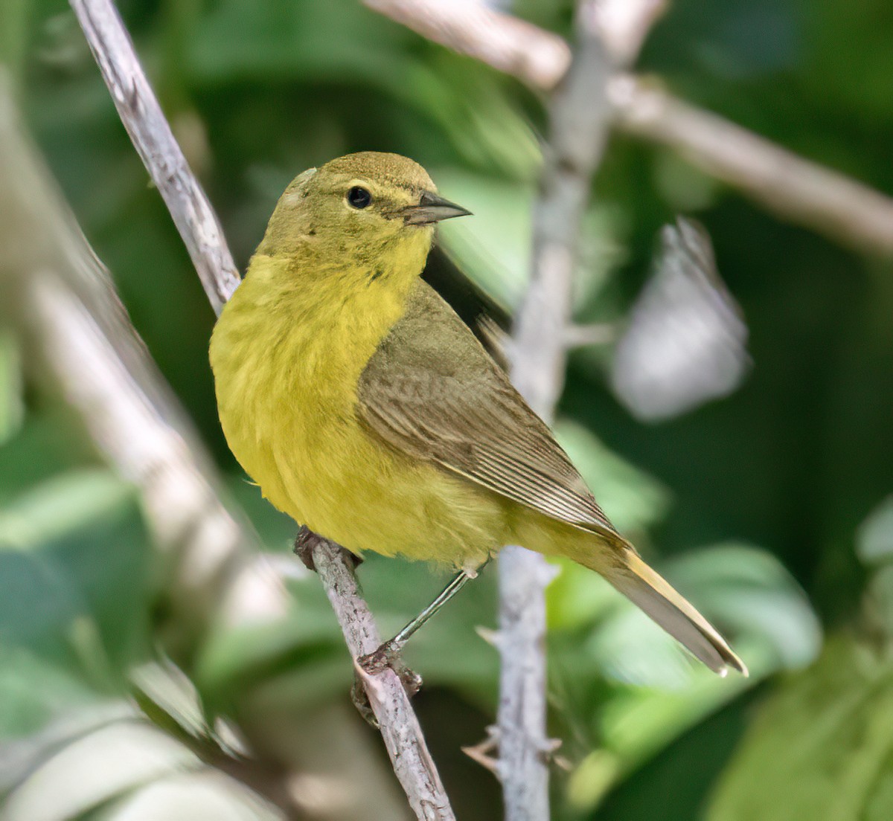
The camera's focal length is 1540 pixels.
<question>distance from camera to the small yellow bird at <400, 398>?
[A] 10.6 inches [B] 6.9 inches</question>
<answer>A</answer>
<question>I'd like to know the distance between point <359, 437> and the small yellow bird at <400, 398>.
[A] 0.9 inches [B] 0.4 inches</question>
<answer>B</answer>
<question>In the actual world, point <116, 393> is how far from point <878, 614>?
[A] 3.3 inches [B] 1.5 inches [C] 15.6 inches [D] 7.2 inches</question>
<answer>D</answer>
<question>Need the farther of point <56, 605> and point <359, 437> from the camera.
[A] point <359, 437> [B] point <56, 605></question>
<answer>B</answer>
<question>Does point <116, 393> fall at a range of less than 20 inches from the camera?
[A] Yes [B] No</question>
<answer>A</answer>
